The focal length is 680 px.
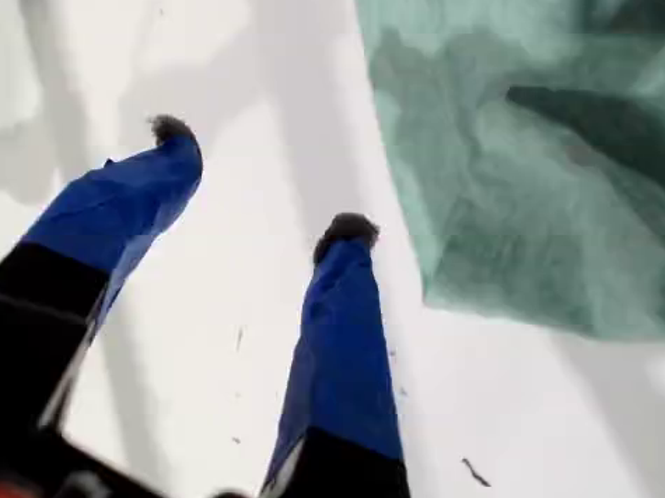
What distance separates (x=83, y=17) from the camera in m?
0.318

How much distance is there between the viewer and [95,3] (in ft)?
1.019

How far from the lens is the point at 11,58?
0.362m

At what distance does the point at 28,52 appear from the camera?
35.1cm

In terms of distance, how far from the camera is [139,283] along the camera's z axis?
33.5 centimetres

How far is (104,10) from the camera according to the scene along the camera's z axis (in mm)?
308

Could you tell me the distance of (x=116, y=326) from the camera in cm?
35.4
